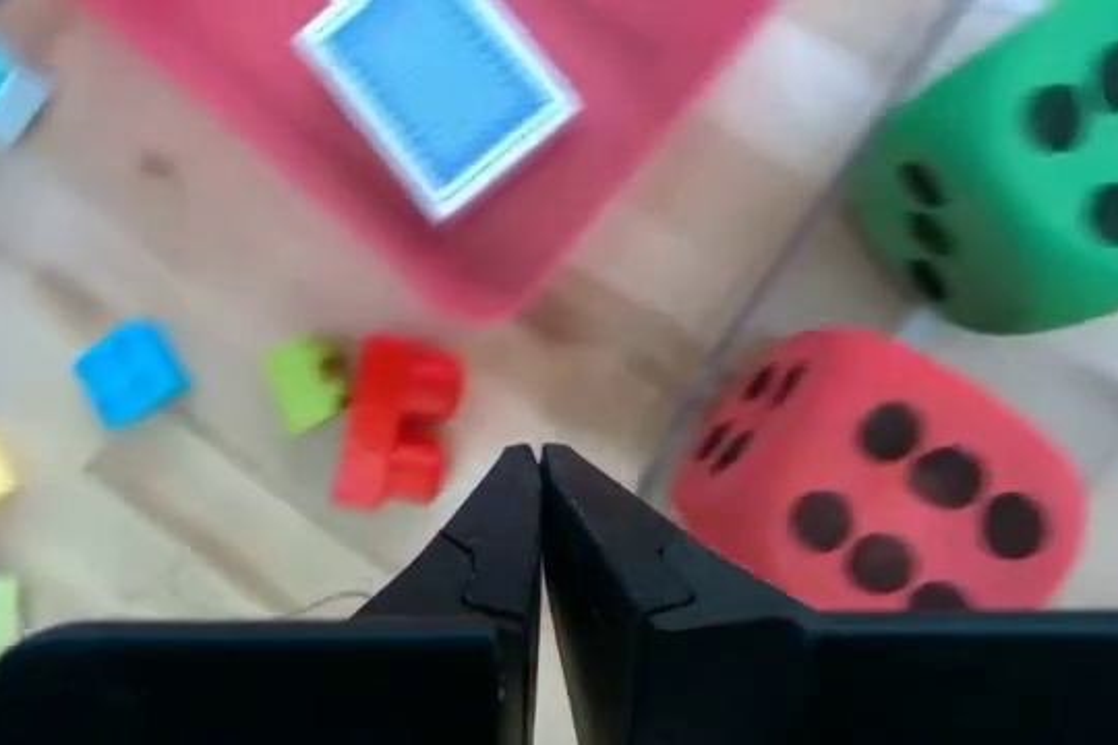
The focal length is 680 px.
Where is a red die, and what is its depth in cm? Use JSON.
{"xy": [868, 485], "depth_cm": 17.3}
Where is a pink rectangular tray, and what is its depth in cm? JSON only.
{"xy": [638, 52], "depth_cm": 26.0}
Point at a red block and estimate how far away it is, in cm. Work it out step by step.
Location: (408, 383)
Endpoints: (384, 501), (416, 345)
Span in pixels = sqrt((416 - 384)^2 + (501 - 345)^2) = 159 px
Real span: about 5.8 cm
Depth = focal length * real span / span in pixels = 680 * 5.8 / 159 = 24.8 cm
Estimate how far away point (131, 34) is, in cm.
28.2
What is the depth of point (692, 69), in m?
0.26
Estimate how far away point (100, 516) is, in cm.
28.9
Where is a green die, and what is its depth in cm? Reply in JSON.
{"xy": [1001, 174], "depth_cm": 17.5}
